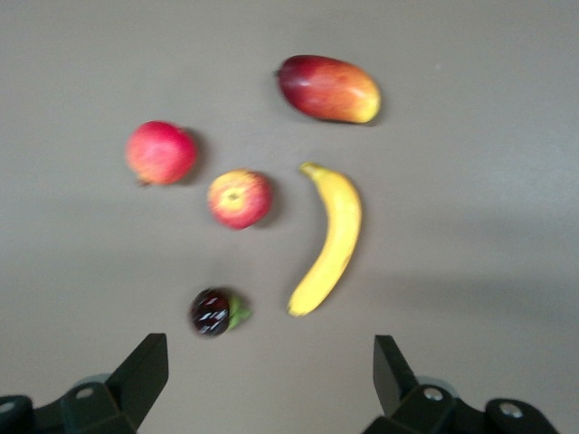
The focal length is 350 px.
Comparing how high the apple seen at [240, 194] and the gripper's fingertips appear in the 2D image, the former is higher.
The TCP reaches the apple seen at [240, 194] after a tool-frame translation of 5.0 cm to the left, 7.1 cm up and 24.6 cm forward.
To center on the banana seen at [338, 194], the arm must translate right.
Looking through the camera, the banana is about 41.0 cm away.
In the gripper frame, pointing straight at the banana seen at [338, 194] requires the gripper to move up.
